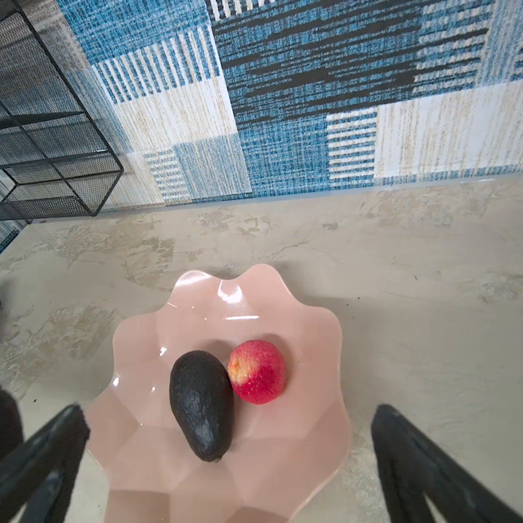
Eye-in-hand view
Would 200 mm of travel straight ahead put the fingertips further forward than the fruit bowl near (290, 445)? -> yes
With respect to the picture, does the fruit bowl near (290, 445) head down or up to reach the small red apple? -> up
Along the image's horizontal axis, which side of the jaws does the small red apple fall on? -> right
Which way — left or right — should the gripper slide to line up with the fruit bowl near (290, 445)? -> right
